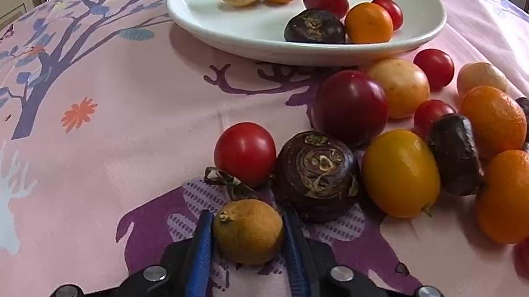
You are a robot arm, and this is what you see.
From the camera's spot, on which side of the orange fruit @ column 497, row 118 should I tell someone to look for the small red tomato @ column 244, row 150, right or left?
left
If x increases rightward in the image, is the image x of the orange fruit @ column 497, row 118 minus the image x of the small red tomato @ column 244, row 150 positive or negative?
positive
